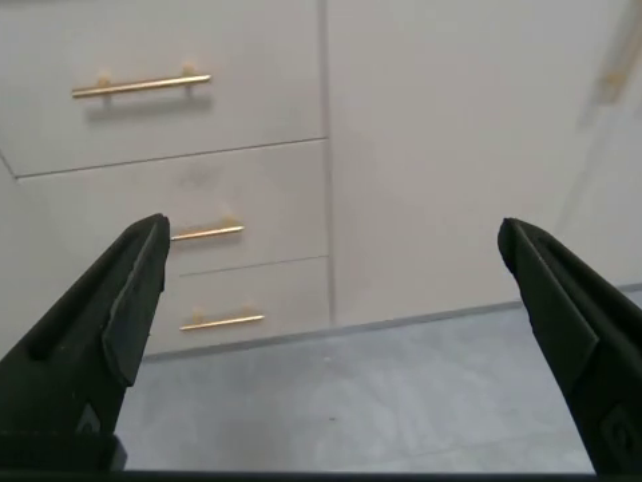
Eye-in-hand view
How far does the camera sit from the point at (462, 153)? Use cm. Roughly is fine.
Depth: 70 cm.
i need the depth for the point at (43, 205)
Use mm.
I'd estimate 598 mm.
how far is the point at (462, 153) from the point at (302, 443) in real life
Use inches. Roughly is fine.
It's about 25 in.
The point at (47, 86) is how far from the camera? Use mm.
Roughly 484 mm.
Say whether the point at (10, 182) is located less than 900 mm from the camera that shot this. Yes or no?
yes
